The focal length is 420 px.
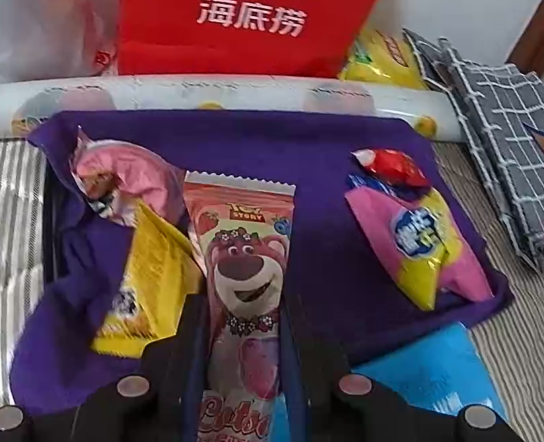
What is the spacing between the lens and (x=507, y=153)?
0.398m

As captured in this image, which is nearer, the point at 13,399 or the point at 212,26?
the point at 13,399

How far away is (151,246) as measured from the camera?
0.218m

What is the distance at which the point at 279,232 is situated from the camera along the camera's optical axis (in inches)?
5.05

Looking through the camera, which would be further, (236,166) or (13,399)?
(236,166)

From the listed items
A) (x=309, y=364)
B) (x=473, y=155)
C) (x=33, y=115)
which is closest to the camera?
(x=309, y=364)

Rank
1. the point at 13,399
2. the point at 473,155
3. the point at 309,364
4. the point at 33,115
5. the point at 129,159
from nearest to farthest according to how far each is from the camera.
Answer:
the point at 309,364 < the point at 13,399 < the point at 129,159 < the point at 33,115 < the point at 473,155

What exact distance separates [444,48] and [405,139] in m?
0.152

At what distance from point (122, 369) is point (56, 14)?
271 millimetres

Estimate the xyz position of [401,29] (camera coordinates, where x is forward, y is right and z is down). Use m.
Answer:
(0.539, 0.194, -0.277)

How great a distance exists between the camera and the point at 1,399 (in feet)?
0.607

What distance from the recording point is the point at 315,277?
11.70 inches

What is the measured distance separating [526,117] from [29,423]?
25.34 inches

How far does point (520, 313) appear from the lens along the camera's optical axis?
349 millimetres

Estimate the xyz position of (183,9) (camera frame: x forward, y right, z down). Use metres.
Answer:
(0.310, -0.072, -0.178)

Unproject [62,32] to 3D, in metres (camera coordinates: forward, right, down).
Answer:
(0.286, -0.172, -0.156)

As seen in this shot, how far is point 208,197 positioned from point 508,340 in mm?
331

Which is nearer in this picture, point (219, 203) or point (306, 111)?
point (219, 203)

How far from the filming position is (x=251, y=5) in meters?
0.322

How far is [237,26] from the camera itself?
0.337m

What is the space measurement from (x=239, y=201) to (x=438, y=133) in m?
0.386

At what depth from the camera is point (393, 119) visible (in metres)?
0.396

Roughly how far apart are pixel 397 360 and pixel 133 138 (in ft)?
0.788
